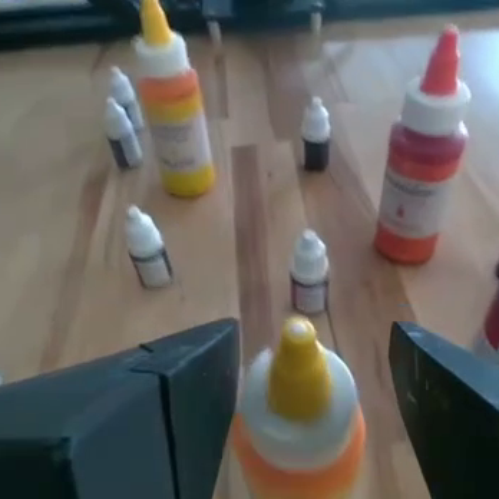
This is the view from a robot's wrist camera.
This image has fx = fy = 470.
Input: Shifting the gripper to the camera's left: is that moving closer to the red-capped bottle @ (429, 135)?
Output: no
Input: If depth is the z coordinate along the optical axis, pointing away from the lens, is the depth of the yellow-capped bottle @ (298, 430) lower than that of the red-capped bottle @ (429, 135)?
Output: yes
Input: Would pulling the yellow-capped bottle @ (298, 430) toward the tall yellow bottle @ (168, 86) mean dragging it to the right in the image?
Output: no
Input: Splitting the photo down the middle, which half would be safe to throw away if the red-capped bottle @ (429, 135) is needed, left or right?
Output: left
Input: Holding the tall yellow bottle @ (168, 86) still, which way must the gripper be shifted, left or right as the camera sees it, to end up at the tall yellow bottle @ (168, 86)?
Output: left
